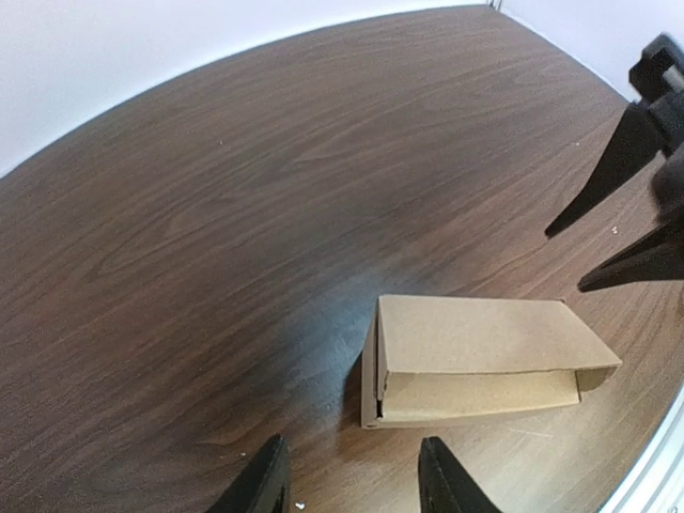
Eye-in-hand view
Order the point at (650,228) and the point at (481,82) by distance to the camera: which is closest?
The point at (650,228).
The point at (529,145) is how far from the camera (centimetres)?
About 39.2 cm.
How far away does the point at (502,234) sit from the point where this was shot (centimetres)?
About 32.3 cm.
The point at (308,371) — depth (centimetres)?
About 25.3 cm.
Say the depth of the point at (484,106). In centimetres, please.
About 42.1 cm.
